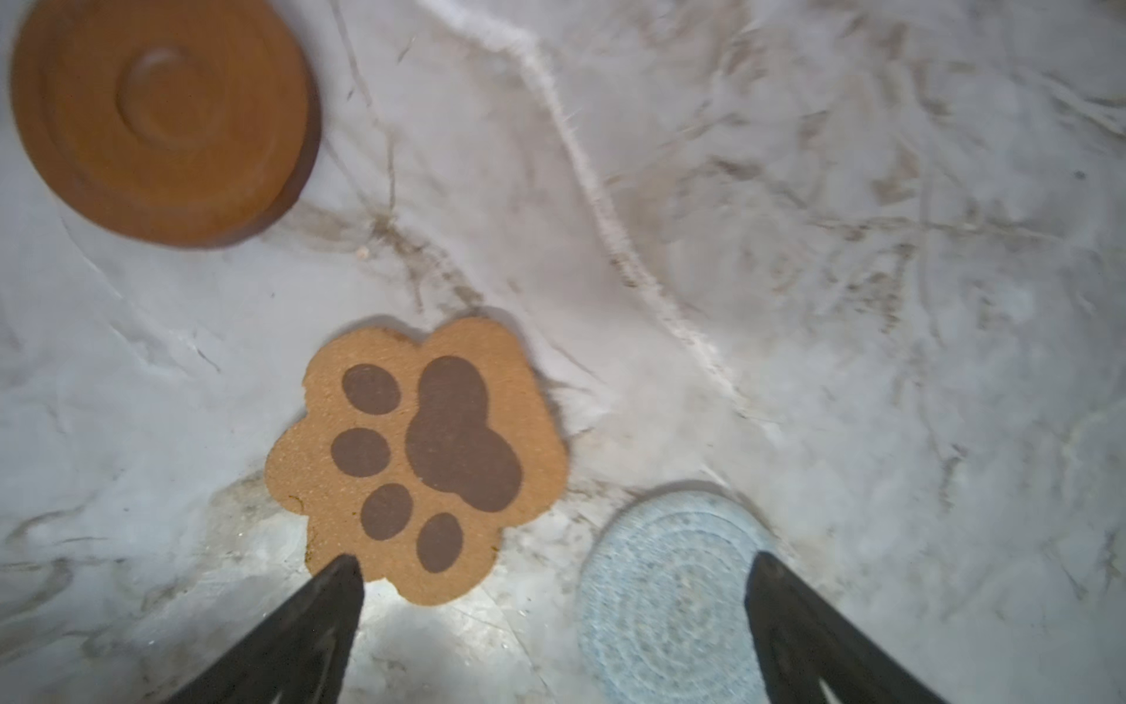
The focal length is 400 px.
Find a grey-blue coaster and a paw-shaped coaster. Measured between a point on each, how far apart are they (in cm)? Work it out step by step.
Grey-blue coaster: at (666, 643), depth ~ 18.8 cm
Paw-shaped coaster: at (424, 456), depth ~ 17.2 cm
Offset in the image plane ~ 14.1 cm
Depth offset = 18.8 - 17.2 = 1.6 cm
Straight-line distance = sqrt(offset in the image plane**2 + depth offset**2) = sqrt(14.1**2 + 1.6**2) = 14.2 cm
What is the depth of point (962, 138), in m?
0.199
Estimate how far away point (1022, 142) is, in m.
0.202
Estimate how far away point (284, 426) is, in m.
0.172
